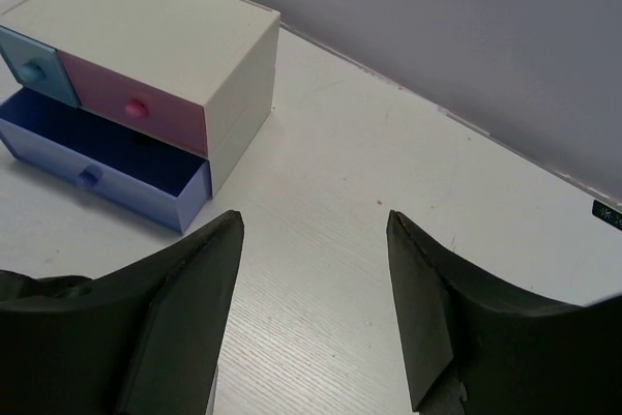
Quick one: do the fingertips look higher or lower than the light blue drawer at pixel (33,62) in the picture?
Lower.

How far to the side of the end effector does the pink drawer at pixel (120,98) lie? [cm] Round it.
20 cm left.

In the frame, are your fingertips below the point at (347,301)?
No.

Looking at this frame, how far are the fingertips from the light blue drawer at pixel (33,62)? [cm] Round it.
About 40 cm.

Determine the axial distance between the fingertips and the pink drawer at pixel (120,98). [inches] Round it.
About 9 in.

